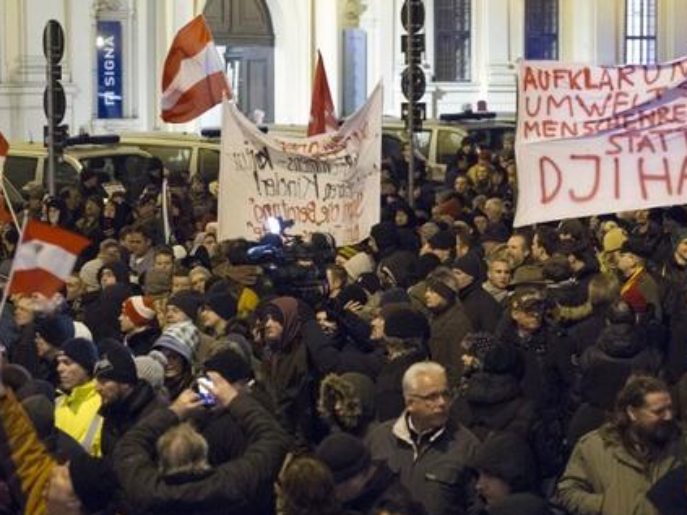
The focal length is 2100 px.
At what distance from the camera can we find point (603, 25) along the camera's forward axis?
4338 centimetres

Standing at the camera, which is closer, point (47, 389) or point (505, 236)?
point (47, 389)

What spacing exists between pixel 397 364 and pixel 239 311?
270 centimetres

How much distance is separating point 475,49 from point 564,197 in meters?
29.0

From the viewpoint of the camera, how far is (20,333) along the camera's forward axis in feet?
36.8

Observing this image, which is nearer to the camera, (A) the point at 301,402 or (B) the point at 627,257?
(A) the point at 301,402

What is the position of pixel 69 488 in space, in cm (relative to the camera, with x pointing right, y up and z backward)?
(-91, -77, -695)

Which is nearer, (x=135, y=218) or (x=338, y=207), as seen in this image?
(x=338, y=207)

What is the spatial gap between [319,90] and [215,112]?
58.3 ft

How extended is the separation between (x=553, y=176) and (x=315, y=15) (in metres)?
25.2

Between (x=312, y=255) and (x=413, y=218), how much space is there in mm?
4883

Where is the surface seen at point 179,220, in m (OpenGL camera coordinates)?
(-1.49, 0.34, -19.11)

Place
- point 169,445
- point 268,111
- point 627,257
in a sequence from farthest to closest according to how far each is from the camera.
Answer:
point 268,111, point 627,257, point 169,445

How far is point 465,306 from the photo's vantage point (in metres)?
11.6

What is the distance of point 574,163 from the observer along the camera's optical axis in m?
13.0

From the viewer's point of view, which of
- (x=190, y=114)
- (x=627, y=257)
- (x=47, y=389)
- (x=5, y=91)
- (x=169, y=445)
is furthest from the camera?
(x=5, y=91)

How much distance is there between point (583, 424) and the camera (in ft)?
29.0

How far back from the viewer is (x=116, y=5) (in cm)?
3436

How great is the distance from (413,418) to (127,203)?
11371 millimetres

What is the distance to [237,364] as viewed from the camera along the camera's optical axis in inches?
330

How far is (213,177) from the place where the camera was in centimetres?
2396

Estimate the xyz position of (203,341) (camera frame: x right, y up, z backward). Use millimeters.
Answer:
(-685, -414, -10287)

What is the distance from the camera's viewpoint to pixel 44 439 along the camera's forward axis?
26.3ft
